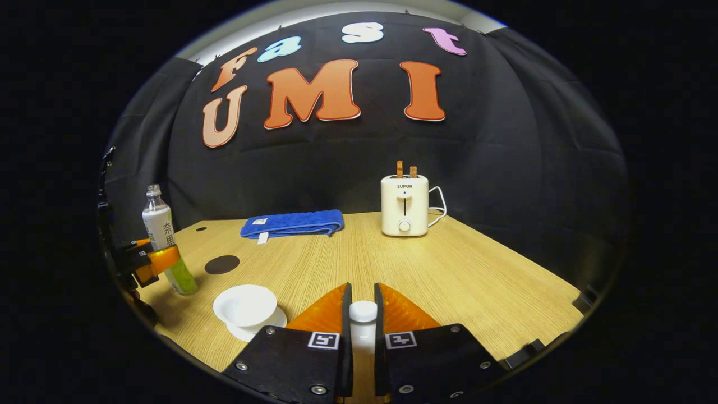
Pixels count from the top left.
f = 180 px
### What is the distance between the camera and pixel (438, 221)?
About 550 mm from the camera.

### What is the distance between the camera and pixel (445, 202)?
About 676 mm from the camera.

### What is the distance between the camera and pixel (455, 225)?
About 493 mm from the camera.

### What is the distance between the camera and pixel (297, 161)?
About 639 mm from the camera.

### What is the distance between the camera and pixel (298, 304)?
About 214 mm from the camera.

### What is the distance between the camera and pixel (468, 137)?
About 574 mm from the camera.

